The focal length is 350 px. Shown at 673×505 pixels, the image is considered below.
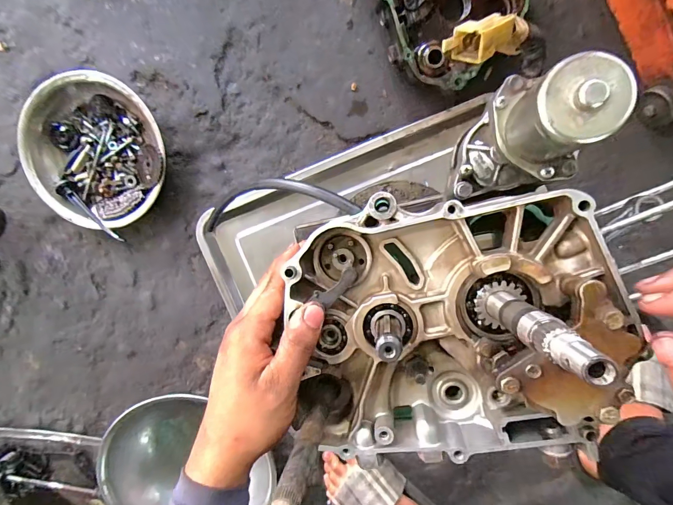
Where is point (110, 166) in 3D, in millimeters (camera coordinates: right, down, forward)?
(-345, -130, 526)

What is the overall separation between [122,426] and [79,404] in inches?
5.52

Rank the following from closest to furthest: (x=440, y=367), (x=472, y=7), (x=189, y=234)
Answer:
1. (x=440, y=367)
2. (x=472, y=7)
3. (x=189, y=234)

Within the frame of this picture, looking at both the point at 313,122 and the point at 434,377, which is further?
the point at 313,122

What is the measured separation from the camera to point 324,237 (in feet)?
0.809

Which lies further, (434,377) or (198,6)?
(198,6)

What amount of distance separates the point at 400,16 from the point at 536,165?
0.315 m

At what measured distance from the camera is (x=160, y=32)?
50.8 centimetres

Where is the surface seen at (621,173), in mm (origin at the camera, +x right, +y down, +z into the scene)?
(403, -110, 511)

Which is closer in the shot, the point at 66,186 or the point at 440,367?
the point at 440,367

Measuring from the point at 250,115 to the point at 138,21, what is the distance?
20.5cm

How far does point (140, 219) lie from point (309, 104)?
309 millimetres

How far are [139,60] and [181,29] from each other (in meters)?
0.077

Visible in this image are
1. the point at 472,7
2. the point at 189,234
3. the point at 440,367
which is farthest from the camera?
the point at 189,234

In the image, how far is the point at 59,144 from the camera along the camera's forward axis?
517mm

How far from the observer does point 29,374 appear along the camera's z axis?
22.45 inches

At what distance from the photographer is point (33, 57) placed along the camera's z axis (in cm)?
51.8

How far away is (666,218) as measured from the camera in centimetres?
52.8

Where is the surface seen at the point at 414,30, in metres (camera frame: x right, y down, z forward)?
(0.100, -0.288, 0.468)

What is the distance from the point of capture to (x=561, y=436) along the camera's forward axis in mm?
225

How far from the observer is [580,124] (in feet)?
0.658

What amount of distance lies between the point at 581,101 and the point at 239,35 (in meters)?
0.473

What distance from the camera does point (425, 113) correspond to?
20.25 inches
